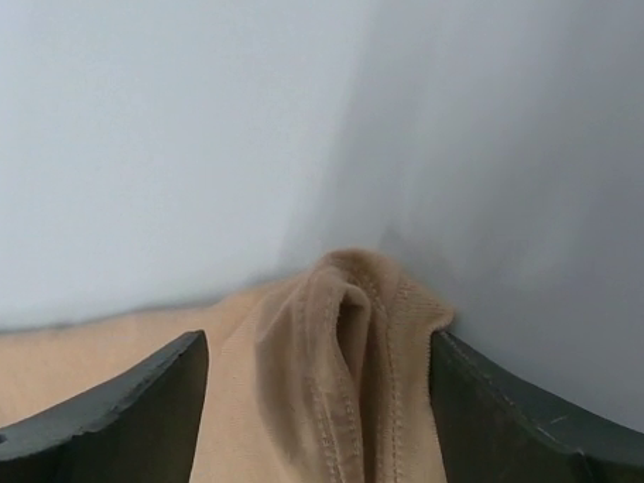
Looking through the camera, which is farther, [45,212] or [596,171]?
[45,212]

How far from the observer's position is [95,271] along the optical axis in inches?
9.70

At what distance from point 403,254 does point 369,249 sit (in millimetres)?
11

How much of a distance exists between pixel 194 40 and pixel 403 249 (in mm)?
118

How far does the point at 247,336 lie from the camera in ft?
0.545

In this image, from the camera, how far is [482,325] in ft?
0.463

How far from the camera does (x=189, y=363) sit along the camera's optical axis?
12.5 centimetres

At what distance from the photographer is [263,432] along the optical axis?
0.157 metres

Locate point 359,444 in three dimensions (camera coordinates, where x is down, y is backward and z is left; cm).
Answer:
(5.3, -14.0, -1.0)

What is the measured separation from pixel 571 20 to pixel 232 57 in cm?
11.2

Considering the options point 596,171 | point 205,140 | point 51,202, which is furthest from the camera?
point 51,202

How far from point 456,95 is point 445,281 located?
0.049 m

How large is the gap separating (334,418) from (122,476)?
68mm

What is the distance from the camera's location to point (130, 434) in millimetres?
86

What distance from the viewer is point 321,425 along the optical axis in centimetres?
14.2

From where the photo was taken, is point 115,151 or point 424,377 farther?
point 115,151

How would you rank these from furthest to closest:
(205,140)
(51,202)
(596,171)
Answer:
(51,202) → (205,140) → (596,171)

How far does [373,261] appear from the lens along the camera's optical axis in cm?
14.5

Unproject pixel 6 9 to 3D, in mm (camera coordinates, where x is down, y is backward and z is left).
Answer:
(-123, -298, 167)

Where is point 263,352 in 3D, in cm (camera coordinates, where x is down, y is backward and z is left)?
(3.1, -15.3, 1.6)

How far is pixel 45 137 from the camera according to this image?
0.275 meters

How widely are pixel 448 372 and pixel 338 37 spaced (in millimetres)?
107

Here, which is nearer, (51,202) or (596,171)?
(596,171)
